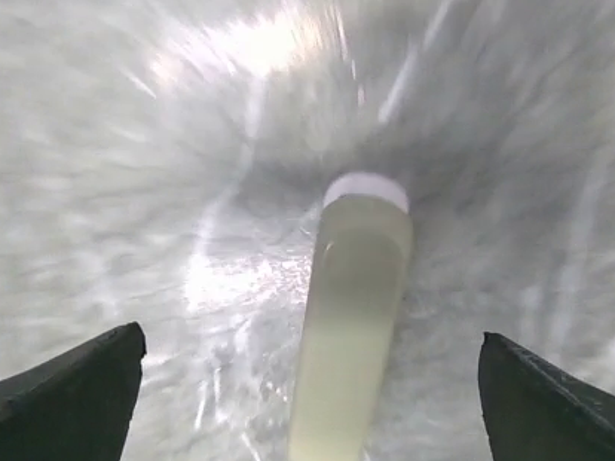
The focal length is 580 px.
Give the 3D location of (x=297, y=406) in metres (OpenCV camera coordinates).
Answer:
(-0.003, 0.060, 0.193)

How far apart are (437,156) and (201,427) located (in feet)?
0.49

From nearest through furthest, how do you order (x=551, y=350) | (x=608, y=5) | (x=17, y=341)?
1. (x=608, y=5)
2. (x=551, y=350)
3. (x=17, y=341)

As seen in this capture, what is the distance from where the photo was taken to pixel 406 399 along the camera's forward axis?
23.4 centimetres

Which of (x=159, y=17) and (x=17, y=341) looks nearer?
(x=159, y=17)

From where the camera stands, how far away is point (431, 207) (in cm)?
21.2

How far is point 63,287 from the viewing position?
0.24 m

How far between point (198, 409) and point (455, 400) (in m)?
0.11

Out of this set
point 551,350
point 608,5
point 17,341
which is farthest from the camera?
point 17,341

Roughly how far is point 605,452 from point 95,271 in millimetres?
200

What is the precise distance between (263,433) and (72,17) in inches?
6.91

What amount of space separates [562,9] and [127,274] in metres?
0.18

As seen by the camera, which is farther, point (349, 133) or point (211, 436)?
point (211, 436)

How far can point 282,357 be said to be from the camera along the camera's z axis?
0.769 ft

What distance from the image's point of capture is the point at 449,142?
0.20 m

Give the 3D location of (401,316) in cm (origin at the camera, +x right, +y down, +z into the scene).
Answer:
(3.7, 3.3, 22.4)

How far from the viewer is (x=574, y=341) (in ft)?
0.72

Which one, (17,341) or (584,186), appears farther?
(17,341)

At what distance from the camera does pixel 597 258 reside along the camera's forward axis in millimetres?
210

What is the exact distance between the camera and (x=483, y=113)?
0.659ft

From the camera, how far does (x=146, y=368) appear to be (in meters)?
0.24

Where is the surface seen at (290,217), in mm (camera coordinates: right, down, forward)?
(-6, -4, 218)
